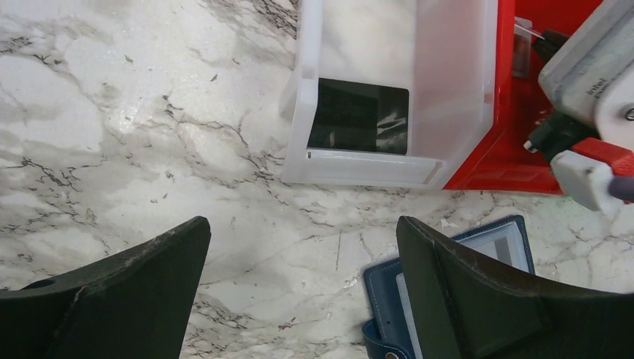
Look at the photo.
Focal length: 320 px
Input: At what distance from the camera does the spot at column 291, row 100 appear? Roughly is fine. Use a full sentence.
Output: The spot at column 291, row 100 appears at a camera distance of 21 centimetres.
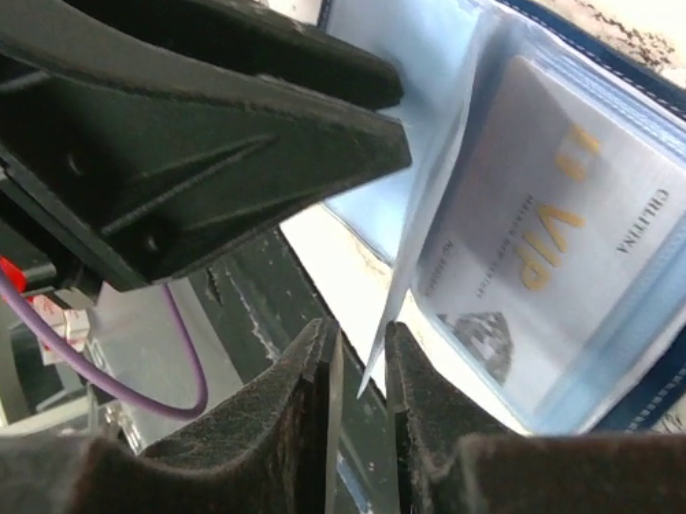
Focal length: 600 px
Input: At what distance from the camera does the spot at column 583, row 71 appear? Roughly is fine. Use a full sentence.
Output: The spot at column 583, row 71 appears at a camera distance of 13 centimetres.
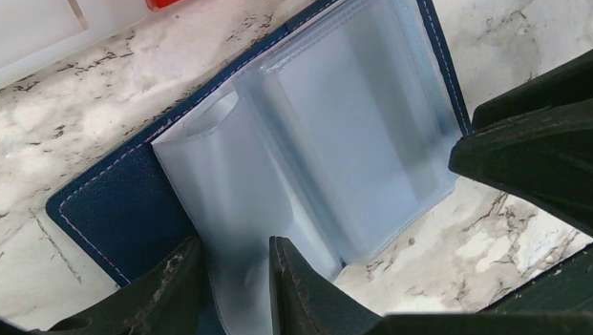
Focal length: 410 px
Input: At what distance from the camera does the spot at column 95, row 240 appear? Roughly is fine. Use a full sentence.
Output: The spot at column 95, row 240 appears at a camera distance of 14 centimetres.
